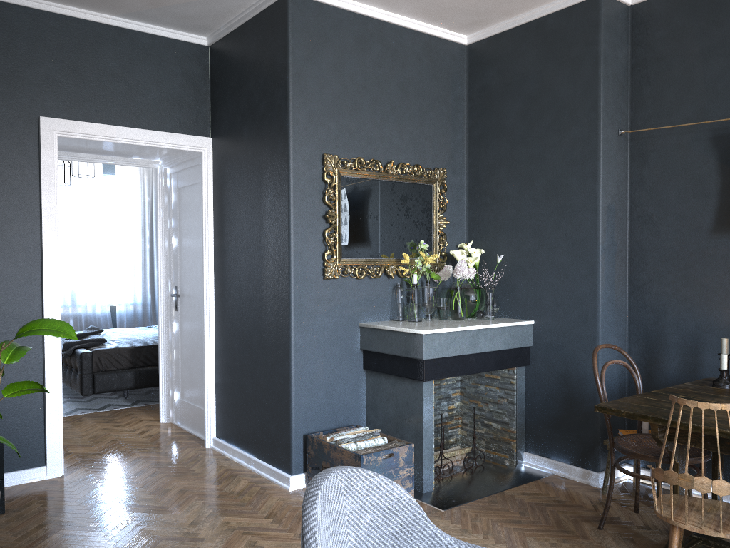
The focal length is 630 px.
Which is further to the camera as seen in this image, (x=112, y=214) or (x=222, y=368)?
(x=112, y=214)

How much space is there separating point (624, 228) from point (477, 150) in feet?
3.89

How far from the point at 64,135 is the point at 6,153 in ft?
1.18

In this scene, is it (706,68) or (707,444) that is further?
(706,68)

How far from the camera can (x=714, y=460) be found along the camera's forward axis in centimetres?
309

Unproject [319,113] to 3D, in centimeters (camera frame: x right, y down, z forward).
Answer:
(-28, -105, 387)

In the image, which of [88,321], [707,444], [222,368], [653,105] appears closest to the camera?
[707,444]

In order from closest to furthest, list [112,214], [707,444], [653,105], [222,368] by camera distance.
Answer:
1. [707,444]
2. [653,105]
3. [222,368]
4. [112,214]

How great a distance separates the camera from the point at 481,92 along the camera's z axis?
4.52m

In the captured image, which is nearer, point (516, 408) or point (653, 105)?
point (653, 105)

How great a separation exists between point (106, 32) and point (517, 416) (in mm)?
3732

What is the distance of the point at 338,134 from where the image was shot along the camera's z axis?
13.0 feet

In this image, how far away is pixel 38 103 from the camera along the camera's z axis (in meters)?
3.95

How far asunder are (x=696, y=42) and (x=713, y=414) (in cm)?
223

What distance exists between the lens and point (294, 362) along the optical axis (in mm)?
3801

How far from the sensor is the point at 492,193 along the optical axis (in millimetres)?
4458

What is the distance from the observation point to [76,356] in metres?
5.87

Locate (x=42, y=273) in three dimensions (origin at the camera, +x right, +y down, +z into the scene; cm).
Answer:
(-203, -7, 398)

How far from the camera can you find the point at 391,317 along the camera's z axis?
13.9 feet

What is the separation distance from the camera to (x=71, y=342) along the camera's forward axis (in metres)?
6.04

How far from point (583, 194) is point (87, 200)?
6757 mm

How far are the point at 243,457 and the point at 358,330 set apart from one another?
1183 millimetres

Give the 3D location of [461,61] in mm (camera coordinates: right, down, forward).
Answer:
(703, -1623, 4602)
